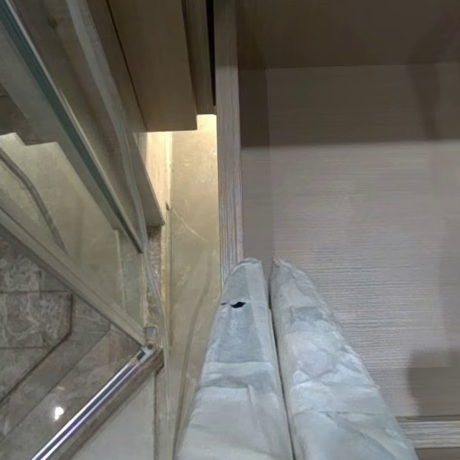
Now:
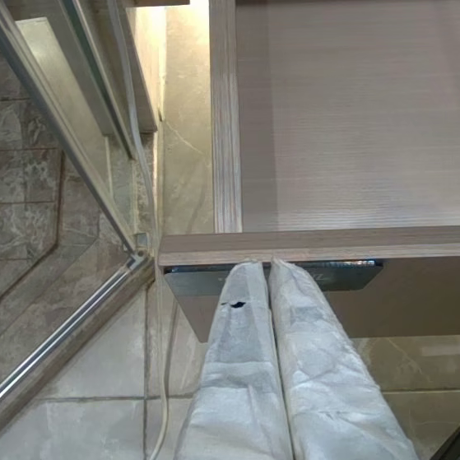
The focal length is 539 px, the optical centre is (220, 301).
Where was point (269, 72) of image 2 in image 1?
[271, 211]
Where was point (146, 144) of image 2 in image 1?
[153, 237]
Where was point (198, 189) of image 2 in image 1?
[204, 276]
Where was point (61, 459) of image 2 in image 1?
out of view
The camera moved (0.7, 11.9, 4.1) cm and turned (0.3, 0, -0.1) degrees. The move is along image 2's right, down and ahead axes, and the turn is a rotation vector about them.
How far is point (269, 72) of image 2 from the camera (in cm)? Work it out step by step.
Same point in image 1: (271, 211)
Lens distortion: small
Corrected for the turn = (271, 211) rotated by (-0.3, 0, 0.1) degrees = (271, 214)
Parallax in y = 214 - 72 = 142 px
Pixels from centre = 214 - 301 = -87 px
Depth = (focal length × move down - pixels from centre × move ahead) / parallax = (539 × 11.9 - (-87) × 4.1) / 142 = (6414.1 - (-356.7)) / 142 = 6770.8 / 142 = 47.7 cm
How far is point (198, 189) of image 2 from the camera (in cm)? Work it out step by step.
Same point in image 1: (204, 276)
Lens distortion: small
Corrected for the turn = (204, 276) rotated by (-0.3, 0, 0.1) degrees = (204, 279)
Parallax in y = 279 - 189 = 90 px
Pixels from centre = 279 - 301 = -22 px
Depth = (focal length × move down - pixels from centre × move ahead) / parallax = (539 × 11.9 - (-22) × 4.1) / 90 = (6414.1 - (-90.2)) / 90 = 6504.3 / 90 = 72.3 cm
